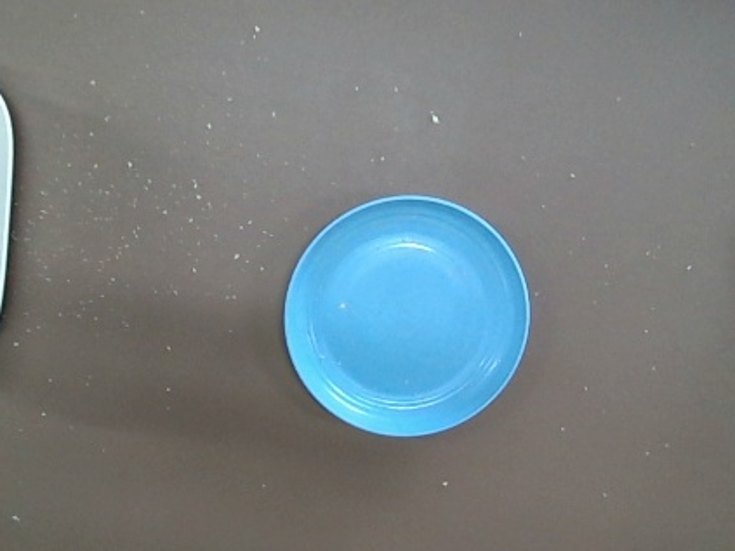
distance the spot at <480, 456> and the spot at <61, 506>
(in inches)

14.6 in

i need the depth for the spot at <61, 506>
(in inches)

22.2 in

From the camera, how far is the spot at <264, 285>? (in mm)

555 mm

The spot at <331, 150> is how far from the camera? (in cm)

54.6 cm

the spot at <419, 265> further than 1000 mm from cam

no

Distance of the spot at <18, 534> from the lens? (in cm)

56.2 cm

